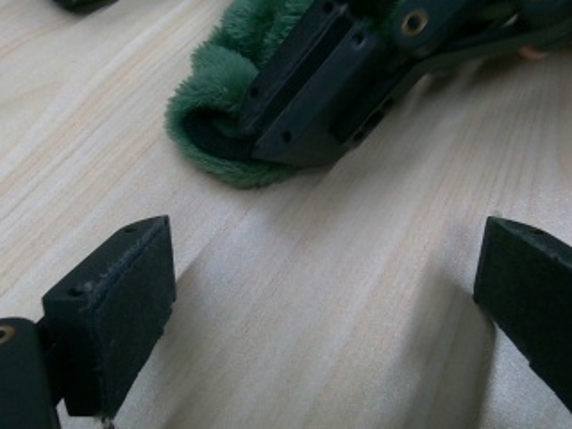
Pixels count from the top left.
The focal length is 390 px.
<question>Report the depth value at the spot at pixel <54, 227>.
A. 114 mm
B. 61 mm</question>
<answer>A</answer>
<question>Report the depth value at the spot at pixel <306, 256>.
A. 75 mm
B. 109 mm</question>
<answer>B</answer>
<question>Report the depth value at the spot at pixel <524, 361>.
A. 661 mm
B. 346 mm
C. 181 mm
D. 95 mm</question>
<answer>D</answer>
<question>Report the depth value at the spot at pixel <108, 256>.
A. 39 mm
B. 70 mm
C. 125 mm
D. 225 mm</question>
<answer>B</answer>
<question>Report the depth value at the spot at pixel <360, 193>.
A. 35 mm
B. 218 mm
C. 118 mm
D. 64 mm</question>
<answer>C</answer>
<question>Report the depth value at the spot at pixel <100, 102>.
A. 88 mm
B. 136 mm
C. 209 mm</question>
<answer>B</answer>
